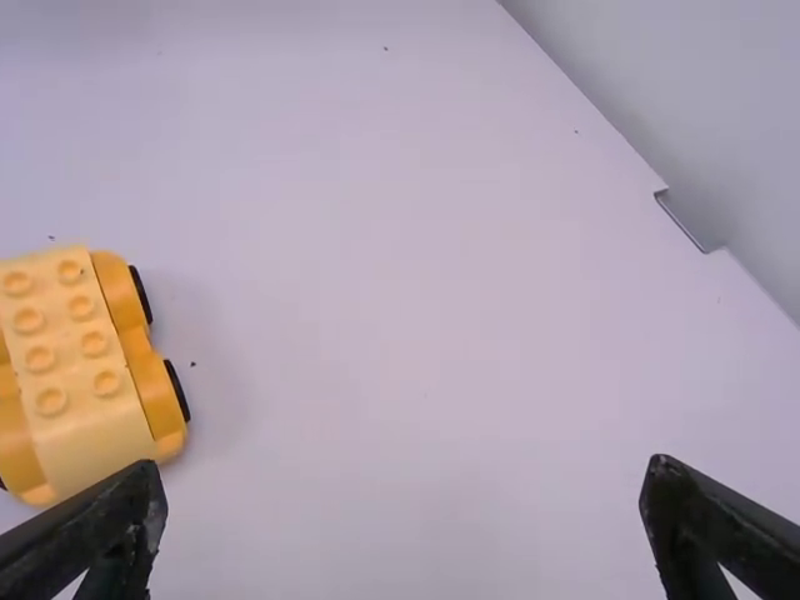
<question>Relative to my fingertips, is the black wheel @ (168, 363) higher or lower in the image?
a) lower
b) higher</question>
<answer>b) higher</answer>
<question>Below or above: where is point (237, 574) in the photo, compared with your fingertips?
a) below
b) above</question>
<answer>a) below</answer>
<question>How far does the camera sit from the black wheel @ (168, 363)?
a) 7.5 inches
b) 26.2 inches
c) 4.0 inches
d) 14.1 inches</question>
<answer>a) 7.5 inches</answer>
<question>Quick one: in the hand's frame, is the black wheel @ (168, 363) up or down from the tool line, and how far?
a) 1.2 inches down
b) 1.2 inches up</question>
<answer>a) 1.2 inches down</answer>
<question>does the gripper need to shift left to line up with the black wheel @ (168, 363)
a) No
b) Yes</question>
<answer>b) Yes</answer>
